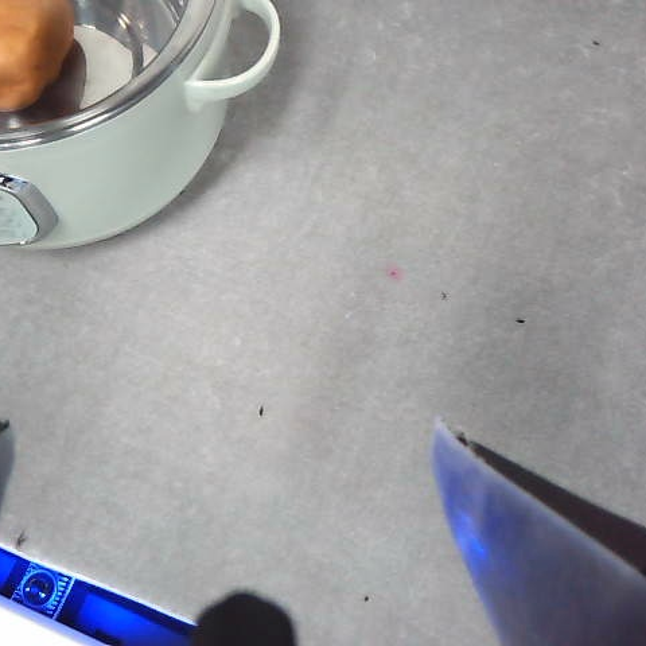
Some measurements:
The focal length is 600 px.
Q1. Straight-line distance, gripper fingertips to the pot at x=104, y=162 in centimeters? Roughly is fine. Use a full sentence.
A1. Measured from the fingertips, the pot is 23 cm away.

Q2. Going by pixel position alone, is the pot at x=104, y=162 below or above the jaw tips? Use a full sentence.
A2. The pot at x=104, y=162 appears above the jaw tips in the photo.

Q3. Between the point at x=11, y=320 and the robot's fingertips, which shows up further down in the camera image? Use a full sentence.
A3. In the camera image, the robot's fingertips appear further down.

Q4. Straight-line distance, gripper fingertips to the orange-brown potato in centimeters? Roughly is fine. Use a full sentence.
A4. Measured from the fingertips, the orange-brown potato is 30 cm away.

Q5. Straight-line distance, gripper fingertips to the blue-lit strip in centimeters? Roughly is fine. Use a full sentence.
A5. Measured from the fingertips, the blue-lit strip is 8 cm away.

